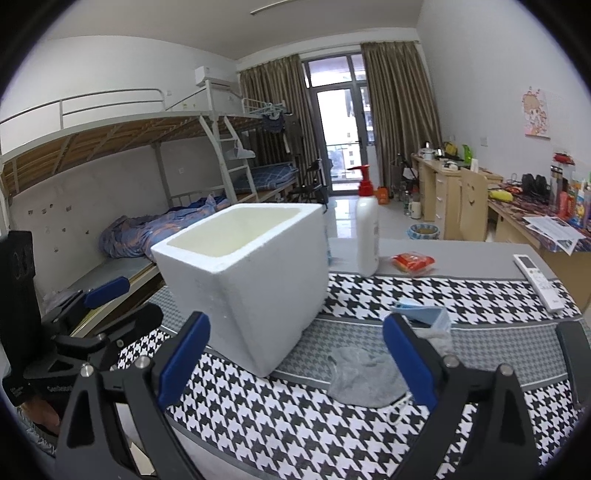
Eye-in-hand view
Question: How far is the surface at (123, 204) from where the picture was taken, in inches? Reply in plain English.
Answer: Measured from the camera, the surface at (123, 204) is 72.0 in away.

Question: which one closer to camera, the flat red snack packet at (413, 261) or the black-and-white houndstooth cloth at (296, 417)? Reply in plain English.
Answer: Between the flat red snack packet at (413, 261) and the black-and-white houndstooth cloth at (296, 417), the lens is nearest to the black-and-white houndstooth cloth.

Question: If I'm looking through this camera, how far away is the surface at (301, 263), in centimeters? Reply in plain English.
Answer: In camera coordinates, the surface at (301, 263) has a depth of 27.0 cm.

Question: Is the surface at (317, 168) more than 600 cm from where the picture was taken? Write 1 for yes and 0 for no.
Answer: 0

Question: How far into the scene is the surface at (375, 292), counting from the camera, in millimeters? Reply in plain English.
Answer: In this image, the depth of the surface at (375, 292) is roughly 364 mm.

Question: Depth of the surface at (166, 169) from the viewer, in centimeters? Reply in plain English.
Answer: From where the picture was taken, the surface at (166, 169) is about 234.1 cm away.

